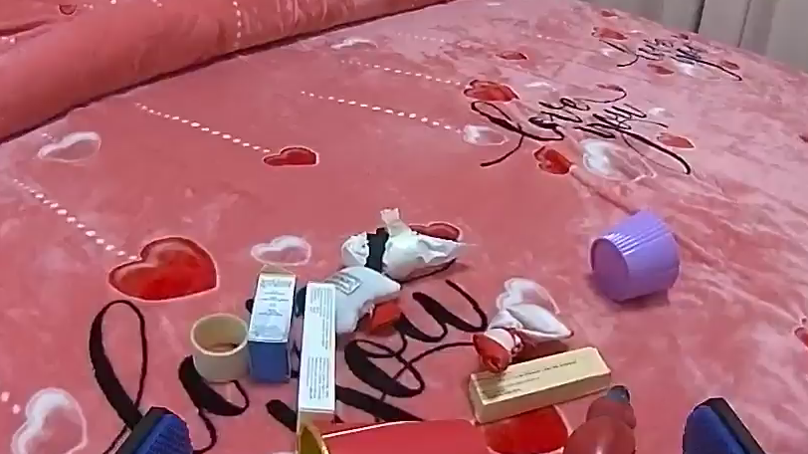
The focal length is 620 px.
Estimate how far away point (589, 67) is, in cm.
107.5
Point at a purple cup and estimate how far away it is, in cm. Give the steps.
Position in the image: (633, 255)
Edges: (624, 219), (643, 298)
Size in pixels = √((643 - 624)² + (298 - 219)²) = 81 px
Real size ≈ 6.4 cm
Distance from the camera = focal length × real size / size in pixels = 620 × 6.4 / 81 = 49.0 cm
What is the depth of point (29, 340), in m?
0.38
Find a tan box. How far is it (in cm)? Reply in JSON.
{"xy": [541, 384], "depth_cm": 37.3}
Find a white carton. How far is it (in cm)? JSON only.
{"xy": [319, 358], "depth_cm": 31.9}
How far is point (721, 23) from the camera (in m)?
1.63
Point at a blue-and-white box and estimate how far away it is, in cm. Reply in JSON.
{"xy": [272, 326], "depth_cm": 36.9}
